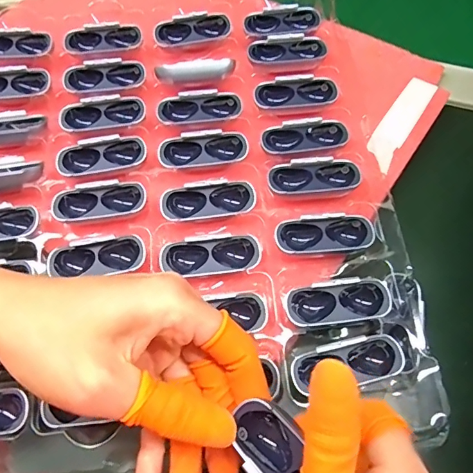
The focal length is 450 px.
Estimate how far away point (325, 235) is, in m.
0.271
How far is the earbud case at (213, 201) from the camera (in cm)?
29.4
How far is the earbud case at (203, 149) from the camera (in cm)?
30.8
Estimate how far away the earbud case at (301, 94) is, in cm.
32.7
